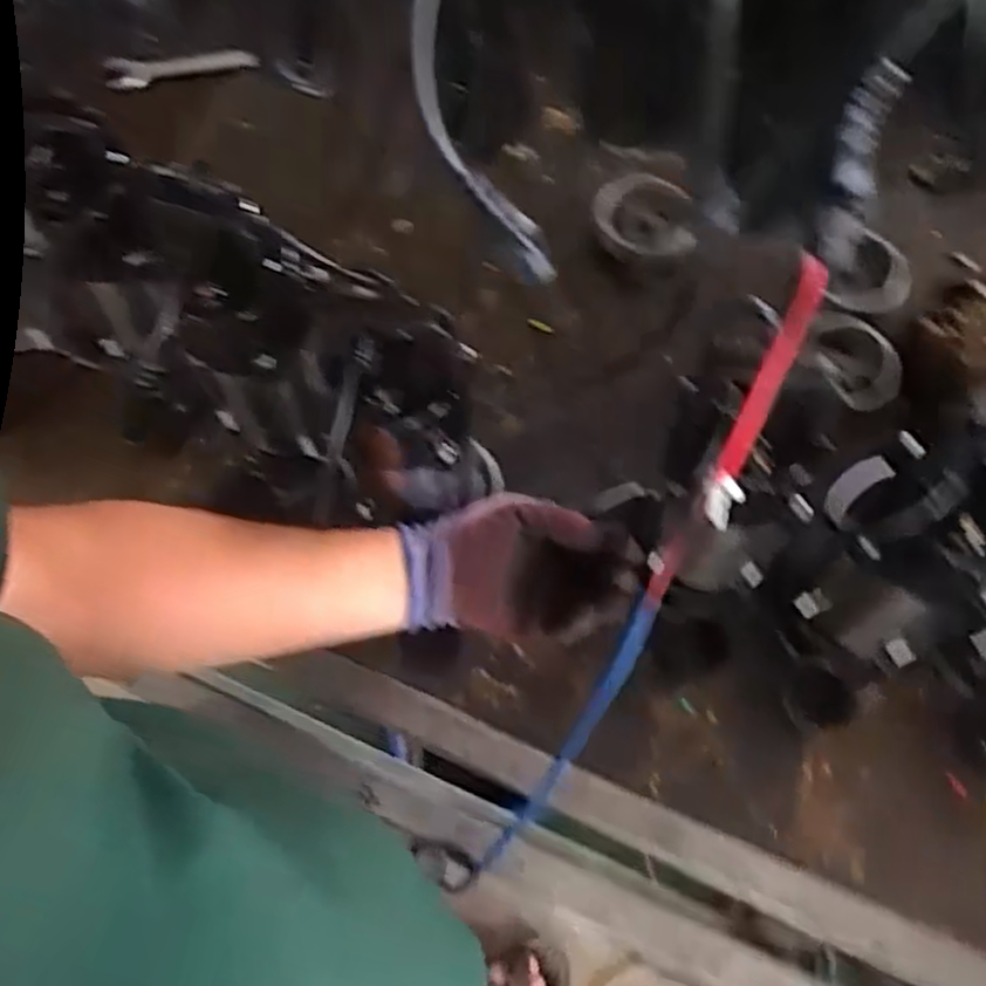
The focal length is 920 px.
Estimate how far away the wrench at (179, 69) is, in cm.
94.6
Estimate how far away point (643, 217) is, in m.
0.872
